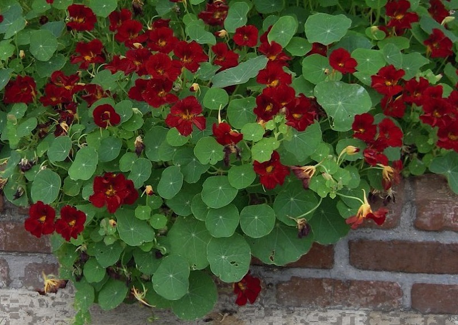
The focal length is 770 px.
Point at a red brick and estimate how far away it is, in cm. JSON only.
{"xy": [339, 293], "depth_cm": 123.7}
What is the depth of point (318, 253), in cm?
122.6
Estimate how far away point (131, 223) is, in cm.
118.9
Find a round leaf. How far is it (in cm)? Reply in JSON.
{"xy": [229, 257], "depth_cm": 114.6}
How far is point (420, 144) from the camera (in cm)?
122.5
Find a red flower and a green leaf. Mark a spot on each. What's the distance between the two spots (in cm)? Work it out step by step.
Red flower: at (113, 191), depth ≈ 117.8 cm
Green leaf: at (280, 245), depth ≈ 117.1 cm
Difference in the image plane ≈ 27.0 cm
Depth difference = 117.8 - 117.1 = 0.7 cm
Distance = sqrt(difference in the image plane^2 + depth difference^2) = sqrt(27.0^2 + 0.7^2) = 27.0 cm
